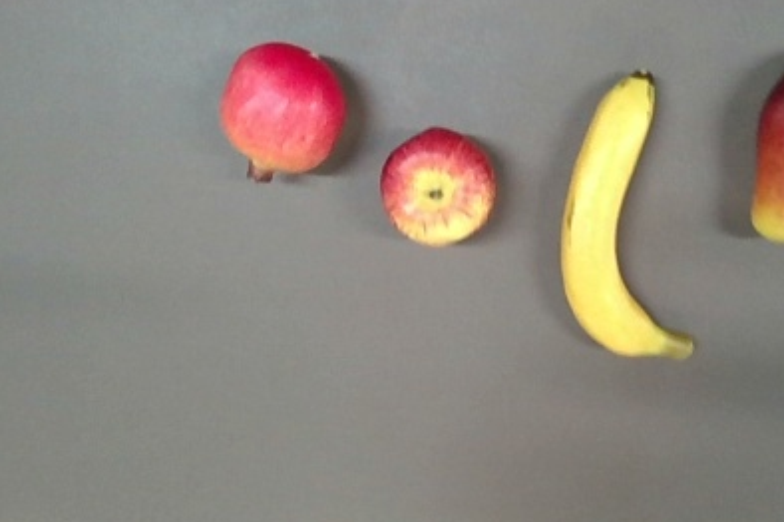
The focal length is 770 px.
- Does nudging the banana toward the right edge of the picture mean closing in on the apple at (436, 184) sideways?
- no
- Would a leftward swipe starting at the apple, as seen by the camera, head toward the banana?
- no
